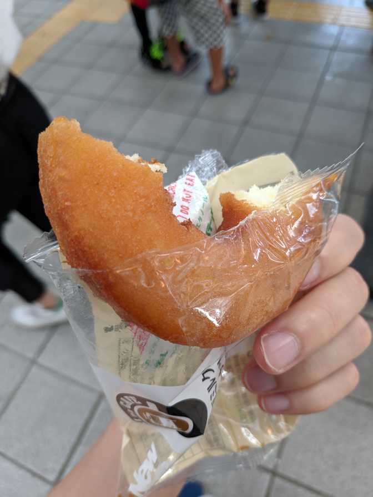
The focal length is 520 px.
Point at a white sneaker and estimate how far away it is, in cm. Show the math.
Position in the image: (37, 315)
Endpoints: (10, 315), (66, 317)
Apparent size = √((66 − 10)² + (317 − 315)²) = 56 px
Real size ≈ 22.0 cm
Depth = focal length × real size ÷ apparent size = 520 × 22.0 ÷ 56 = 204.3 cm
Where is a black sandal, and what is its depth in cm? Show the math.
Position in the image: (228, 80)
Endpoints: (210, 94), (237, 69)
Apparent size = √((237 − 210)² + (94 − 69)²) = 37 px
Real size ≈ 20.1 cm
Depth = focal length × real size ÷ apparent size = 520 × 20.1 ÷ 37 = 282.5 cm
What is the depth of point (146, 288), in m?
1.019
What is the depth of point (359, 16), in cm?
310.6
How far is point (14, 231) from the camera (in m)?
2.358
